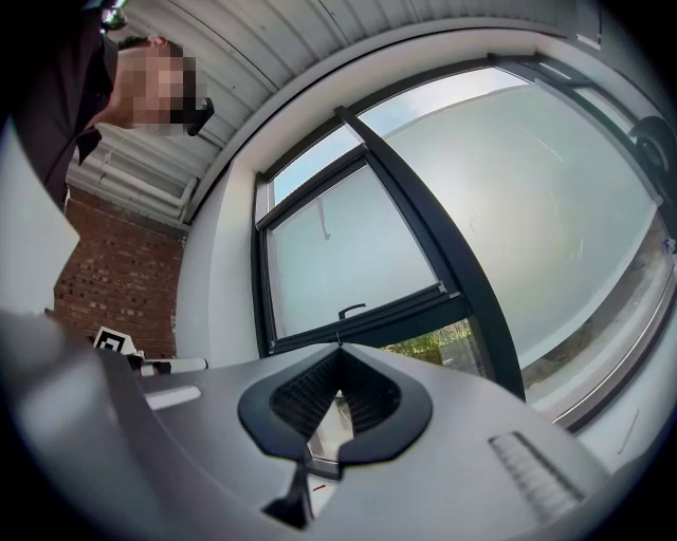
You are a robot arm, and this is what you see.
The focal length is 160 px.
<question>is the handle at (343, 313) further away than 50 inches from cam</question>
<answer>No</answer>
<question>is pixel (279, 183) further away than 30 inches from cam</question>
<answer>Yes</answer>
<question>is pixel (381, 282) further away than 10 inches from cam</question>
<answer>Yes</answer>
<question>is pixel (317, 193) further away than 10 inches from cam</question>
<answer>Yes</answer>
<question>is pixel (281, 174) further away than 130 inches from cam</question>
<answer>No</answer>
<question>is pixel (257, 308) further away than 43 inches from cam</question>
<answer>No</answer>
